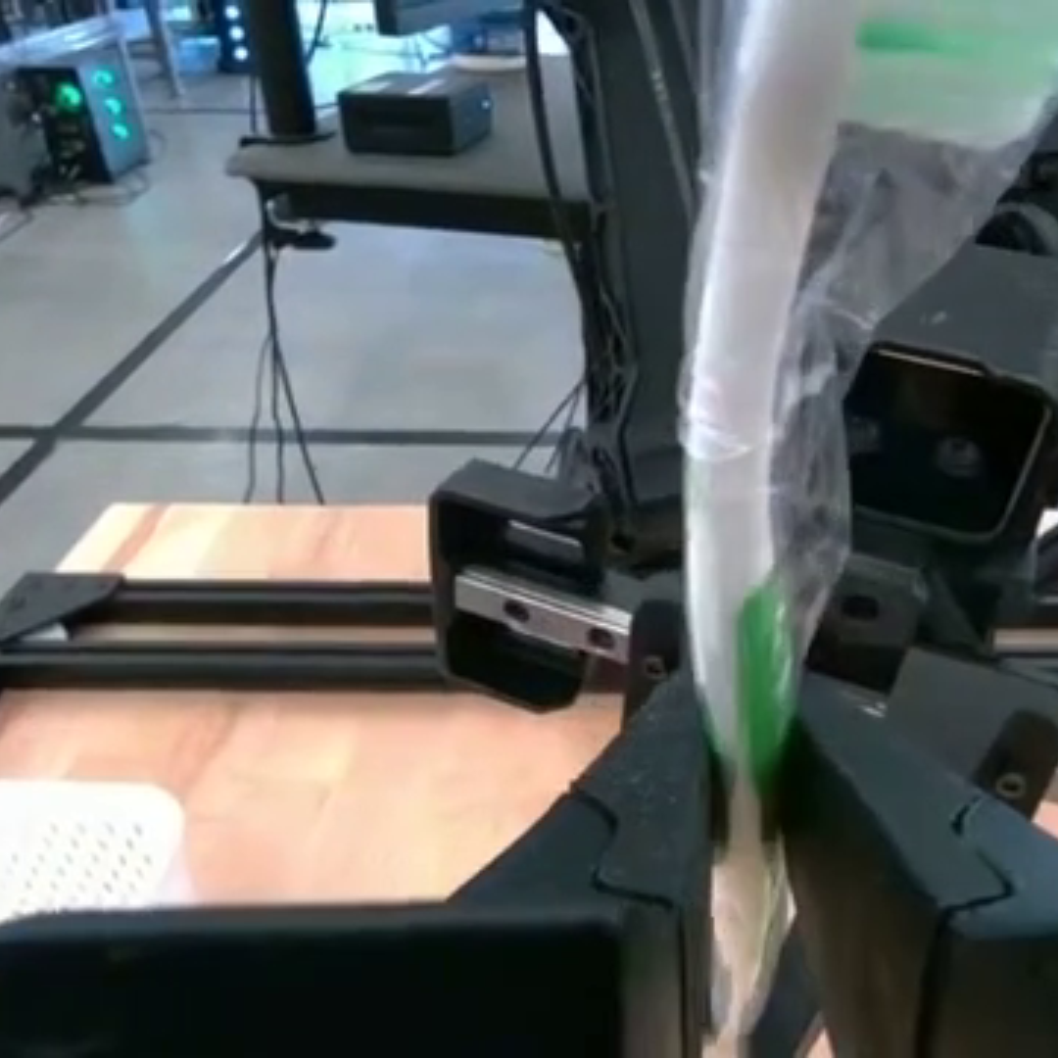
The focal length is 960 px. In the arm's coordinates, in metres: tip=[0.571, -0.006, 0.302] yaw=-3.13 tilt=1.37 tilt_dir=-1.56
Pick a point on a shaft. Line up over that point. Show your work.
Shaft: at (739, 674)
Spot straight below the gripper: (739, 704)
Offset right in the image ≈ -0.002 m
Offset up in the image ≈ -0.013 m (as if seen from straight overhead; perspective puts the point's pixel above the landing spot)
Image right, in the arm's axes = (cos(yaw), sin(yaw)) = (cos(-3.13), sin(-3.13)) = (-1.000, -0.012)
Image up, in the arm's axes = (-sin(yaw), cos(yaw)) = (0.012, -1.000)
Move = offset right × image right + offset up × image up = -0.002 × (-1.000, -0.012) + (-0.013) × (0.012, -1.000) = (0.002, 0.013) m
Target = tip + move = (0.571, -0.006) + (0.002, 0.013) = (0.573, 0.007) m
Distance to move = √(0.002² + 0.013²) = 0.013 m
Already lined up (within 0.02 m)? 0.013 < 0.02, so yes
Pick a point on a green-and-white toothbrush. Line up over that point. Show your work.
Green-and-white toothbrush: at (739, 442)
Spot straight below the gripper: (739, 704)
Offset right in the image ≈ -0.003 m
Offset up in the image ≈ -0.008 m (as if seen from straight overhead; perspective puts the point's pixel above the landing spot)
Image right, in the arm's axes = (cos(yaw), sin(yaw)) = (cos(-3.13), sin(-3.13)) = (-1.000, -0.012)
Image up, in the arm's axes = (-sin(yaw), cos(yaw)) = (0.012, -1.000)
Move = offset right × image right + offset up × image up = -0.003 × (-1.000, -0.012) + (-0.008) × (0.012, -1.000) = (0.003, 0.008) m
Target = tip + move = (0.571, -0.006) + (0.003, 0.008) = (0.574, 0.002) m
Distance to move = √(0.003² + 0.008²) = 0.009 m
Already lined up (within 0.02 m)? 0.009 < 0.02, so yes
